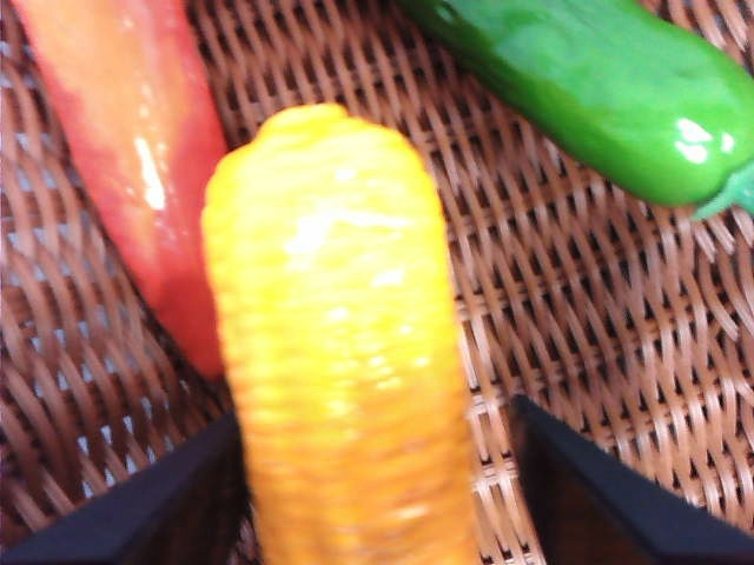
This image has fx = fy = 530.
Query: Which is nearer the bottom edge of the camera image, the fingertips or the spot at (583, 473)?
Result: the spot at (583, 473)
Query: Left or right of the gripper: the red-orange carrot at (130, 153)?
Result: left
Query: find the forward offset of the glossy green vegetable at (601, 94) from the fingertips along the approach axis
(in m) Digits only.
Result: 0.01
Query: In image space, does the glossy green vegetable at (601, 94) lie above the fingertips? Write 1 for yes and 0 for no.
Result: 1
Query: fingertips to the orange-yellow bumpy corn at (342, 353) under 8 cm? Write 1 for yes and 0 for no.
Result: 1
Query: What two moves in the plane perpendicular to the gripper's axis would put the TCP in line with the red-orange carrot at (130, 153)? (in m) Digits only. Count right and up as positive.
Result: -0.05, 0.06
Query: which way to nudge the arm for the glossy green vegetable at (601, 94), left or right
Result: right
